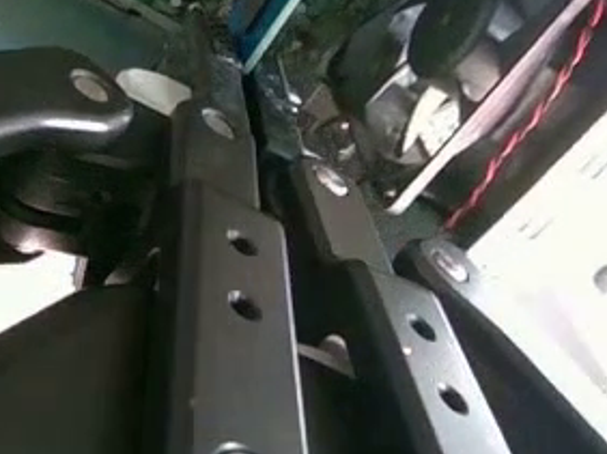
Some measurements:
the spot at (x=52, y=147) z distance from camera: 4.1 in
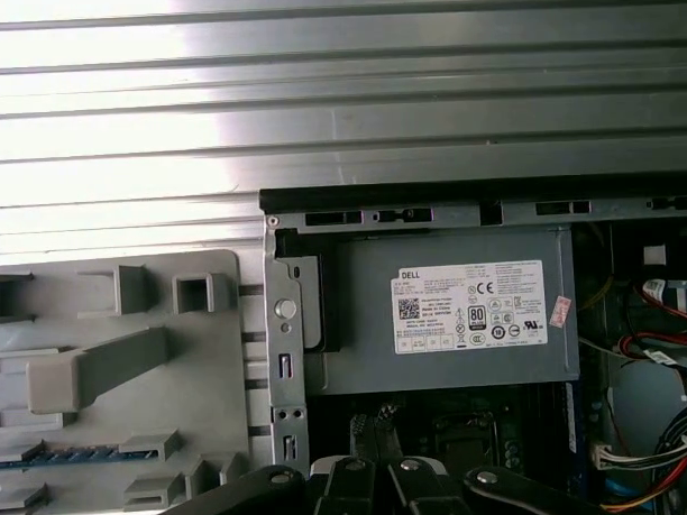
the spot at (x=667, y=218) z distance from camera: 8.6 in
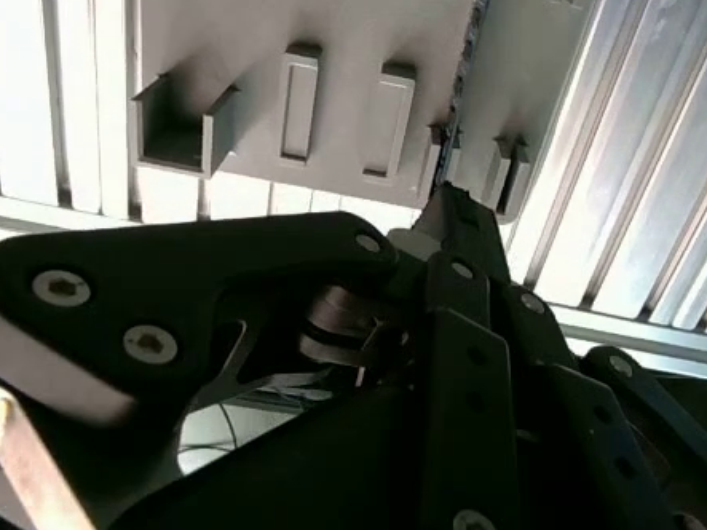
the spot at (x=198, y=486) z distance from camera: 2.7 in
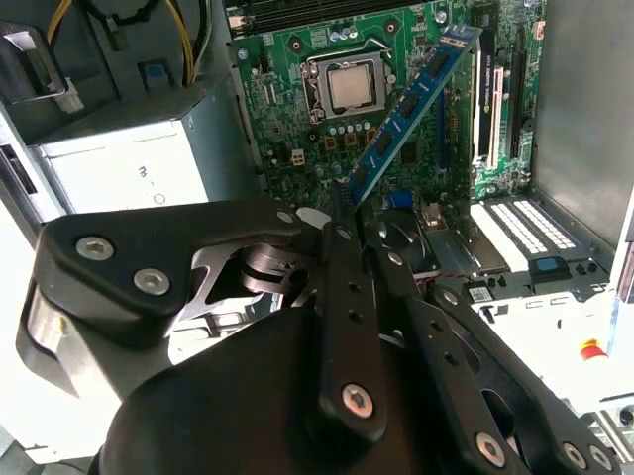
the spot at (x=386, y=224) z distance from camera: 12.5 in
